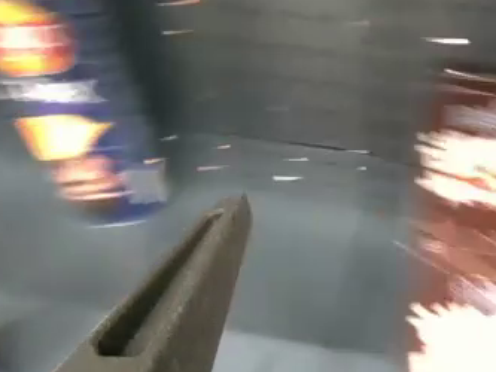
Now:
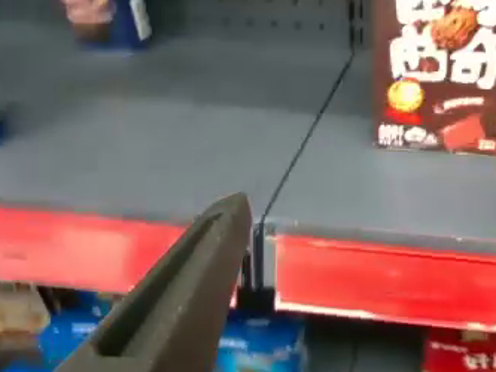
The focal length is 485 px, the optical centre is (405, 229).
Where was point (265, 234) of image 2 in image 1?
out of view
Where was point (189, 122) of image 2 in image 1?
hidden
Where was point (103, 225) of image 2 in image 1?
out of view
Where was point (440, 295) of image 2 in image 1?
out of view
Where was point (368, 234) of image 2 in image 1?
out of view
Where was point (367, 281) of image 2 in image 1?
out of view
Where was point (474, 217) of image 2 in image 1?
out of view
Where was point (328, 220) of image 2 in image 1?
out of view
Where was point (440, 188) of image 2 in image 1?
out of view
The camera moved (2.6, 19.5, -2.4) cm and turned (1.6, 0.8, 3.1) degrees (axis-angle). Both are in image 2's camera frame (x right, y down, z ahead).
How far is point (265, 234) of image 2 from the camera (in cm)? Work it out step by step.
Match in image 1: out of view, so can't triangulate
Depth by eye ≈ 25.8 cm
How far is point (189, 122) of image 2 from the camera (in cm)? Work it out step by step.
Match in image 1: hidden, so can't triangulate
Depth by eye ≈ 34.7 cm
